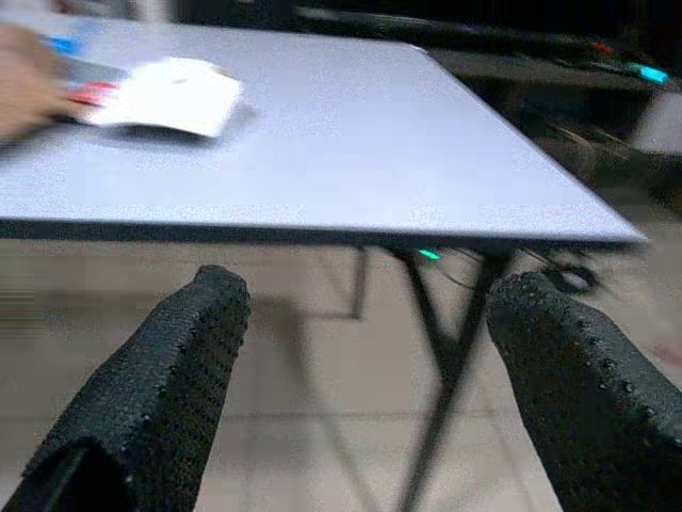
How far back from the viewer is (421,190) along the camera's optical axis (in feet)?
1.14

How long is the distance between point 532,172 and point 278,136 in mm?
243

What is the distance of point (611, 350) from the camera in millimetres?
67

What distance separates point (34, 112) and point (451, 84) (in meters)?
0.51

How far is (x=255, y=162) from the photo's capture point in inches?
13.78

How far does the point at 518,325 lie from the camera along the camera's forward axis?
0.09 m

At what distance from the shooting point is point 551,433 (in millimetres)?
77

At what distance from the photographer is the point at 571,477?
0.07 metres

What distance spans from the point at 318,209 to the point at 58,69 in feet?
1.19

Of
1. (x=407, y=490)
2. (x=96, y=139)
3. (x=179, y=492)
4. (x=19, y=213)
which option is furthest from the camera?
(x=407, y=490)

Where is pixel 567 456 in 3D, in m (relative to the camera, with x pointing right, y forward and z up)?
(0.039, 0.073, -0.035)

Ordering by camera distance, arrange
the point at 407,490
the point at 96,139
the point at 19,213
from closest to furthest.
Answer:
1. the point at 19,213
2. the point at 96,139
3. the point at 407,490

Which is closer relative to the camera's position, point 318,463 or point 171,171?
point 171,171

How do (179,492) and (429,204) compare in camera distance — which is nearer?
(179,492)

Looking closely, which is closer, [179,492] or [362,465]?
[179,492]

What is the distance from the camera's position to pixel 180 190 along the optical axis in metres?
0.30

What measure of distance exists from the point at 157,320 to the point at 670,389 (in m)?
0.08

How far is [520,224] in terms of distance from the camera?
1.042 ft

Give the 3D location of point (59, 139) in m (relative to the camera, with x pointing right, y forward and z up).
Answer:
(-0.230, 0.351, 0.092)

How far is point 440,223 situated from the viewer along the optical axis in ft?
1.02

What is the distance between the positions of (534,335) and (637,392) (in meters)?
0.02

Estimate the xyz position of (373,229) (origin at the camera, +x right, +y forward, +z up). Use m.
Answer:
(0.024, 0.306, 0.015)
